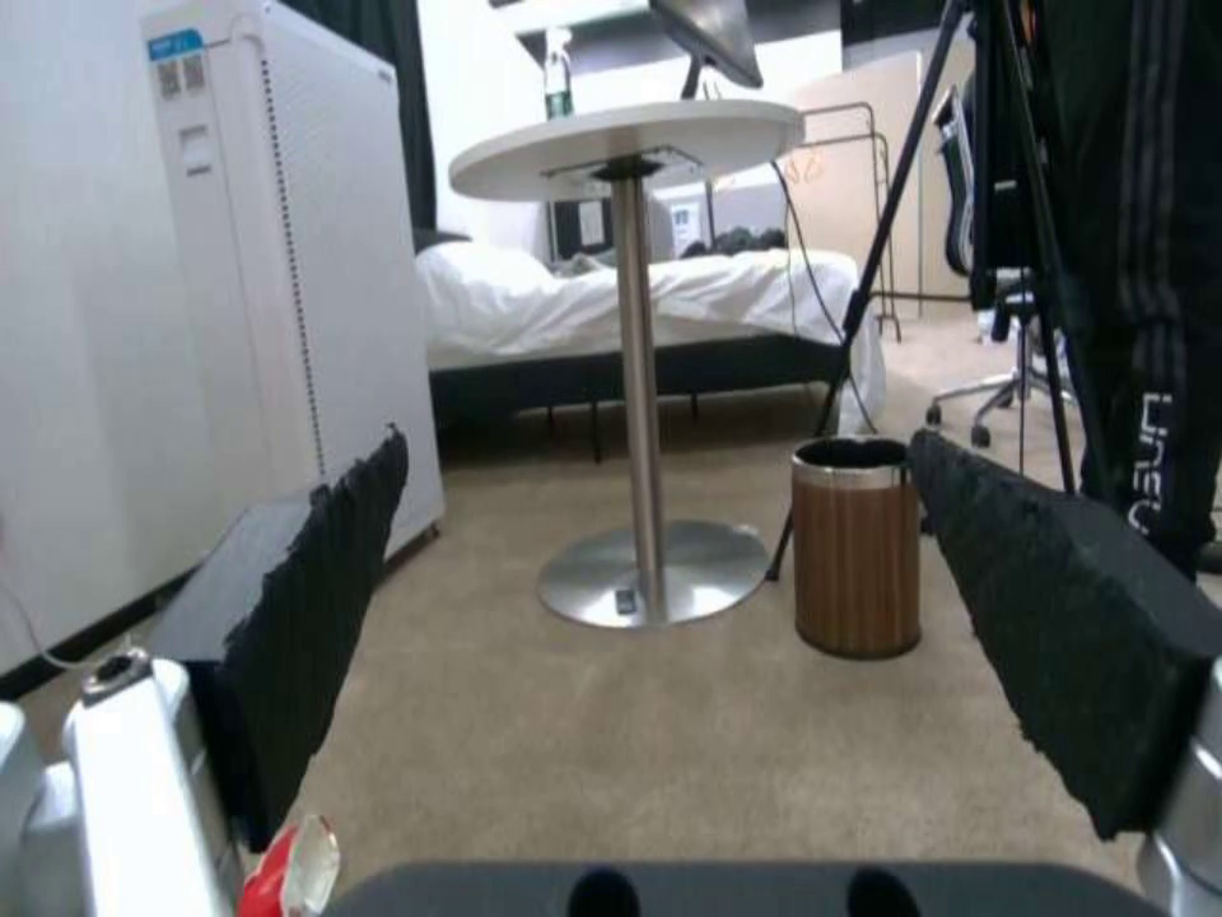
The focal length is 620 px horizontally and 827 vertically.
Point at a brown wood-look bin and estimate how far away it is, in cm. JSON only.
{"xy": [854, 494], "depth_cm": 103.1}
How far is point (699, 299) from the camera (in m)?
2.31
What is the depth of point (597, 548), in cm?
165.0
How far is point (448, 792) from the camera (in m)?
0.90
